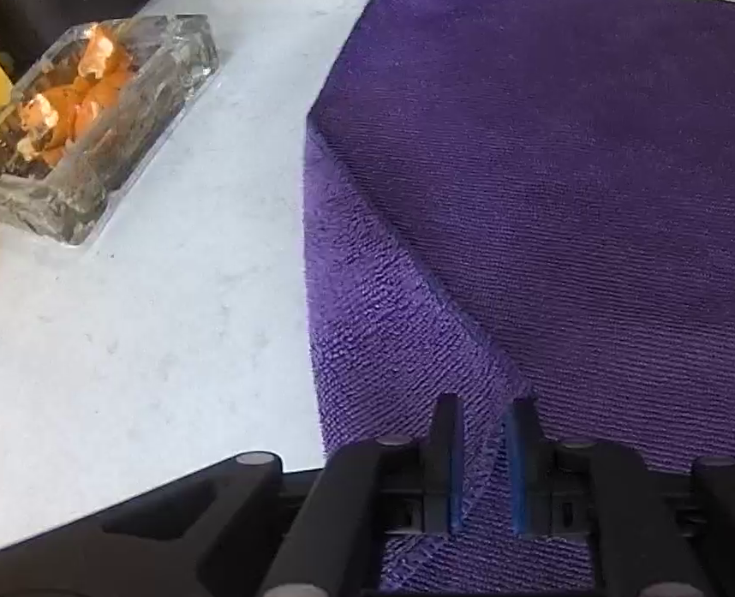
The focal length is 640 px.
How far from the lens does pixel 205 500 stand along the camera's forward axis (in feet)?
0.292

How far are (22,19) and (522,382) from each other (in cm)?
41.1

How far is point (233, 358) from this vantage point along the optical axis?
23.9 cm

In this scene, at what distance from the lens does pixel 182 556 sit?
70mm

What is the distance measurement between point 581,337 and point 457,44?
0.165 metres

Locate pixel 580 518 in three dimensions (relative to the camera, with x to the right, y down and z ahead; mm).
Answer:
(33, 36, 95)

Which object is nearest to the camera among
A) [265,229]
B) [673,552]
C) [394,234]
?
[673,552]

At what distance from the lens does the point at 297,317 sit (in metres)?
0.240

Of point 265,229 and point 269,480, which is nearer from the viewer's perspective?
point 269,480

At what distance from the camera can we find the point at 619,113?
23.8 centimetres

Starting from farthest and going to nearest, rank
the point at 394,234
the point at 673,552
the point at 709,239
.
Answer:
1. the point at 394,234
2. the point at 709,239
3. the point at 673,552

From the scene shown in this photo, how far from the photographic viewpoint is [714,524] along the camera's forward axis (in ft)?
0.247

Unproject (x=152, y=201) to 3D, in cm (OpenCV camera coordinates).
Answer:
(-10.7, -4.6, 30.2)

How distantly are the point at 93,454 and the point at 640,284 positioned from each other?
0.705 feet

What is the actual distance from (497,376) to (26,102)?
335 mm

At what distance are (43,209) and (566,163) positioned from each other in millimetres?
235

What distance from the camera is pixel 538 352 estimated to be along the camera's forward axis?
0.652 ft

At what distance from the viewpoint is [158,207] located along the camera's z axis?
0.298 m

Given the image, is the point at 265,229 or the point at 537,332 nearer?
the point at 537,332

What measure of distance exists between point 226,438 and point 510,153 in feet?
0.500

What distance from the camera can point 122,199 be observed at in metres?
0.309

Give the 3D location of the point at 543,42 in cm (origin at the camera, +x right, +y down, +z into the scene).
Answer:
(7.9, -11.9, 27.4)

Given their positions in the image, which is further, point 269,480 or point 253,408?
point 253,408
